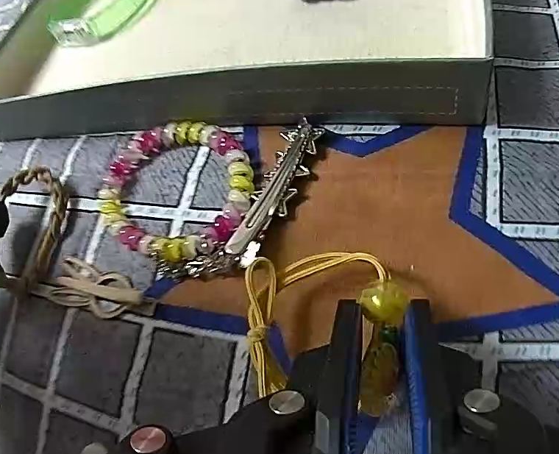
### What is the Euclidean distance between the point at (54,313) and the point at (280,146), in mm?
119 mm

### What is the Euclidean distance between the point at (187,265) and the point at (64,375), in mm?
70 mm

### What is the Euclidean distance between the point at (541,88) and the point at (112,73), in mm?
219 mm

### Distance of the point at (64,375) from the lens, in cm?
15.9 cm

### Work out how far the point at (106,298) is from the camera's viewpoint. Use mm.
168 mm

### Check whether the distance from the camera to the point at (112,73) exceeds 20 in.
no

